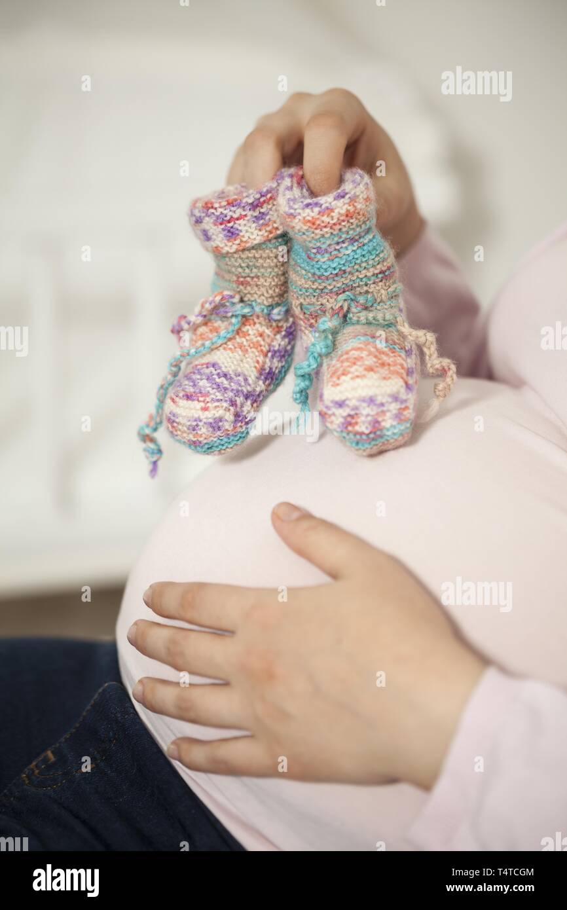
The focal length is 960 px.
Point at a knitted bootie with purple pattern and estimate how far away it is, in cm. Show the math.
Position in the image: (228, 328)
Edge pixels: (198, 450), (277, 175)
Size in the image = √((277 − 198)² + (450 − 175)²) = 286 px
Real size ≈ 13.0 cm
Depth = focal length × real size ÷ size in the image = 960 × 13.0 ÷ 286 = 43.6 cm
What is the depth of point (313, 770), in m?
0.373
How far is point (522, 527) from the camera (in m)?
0.399
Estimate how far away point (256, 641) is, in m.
0.384
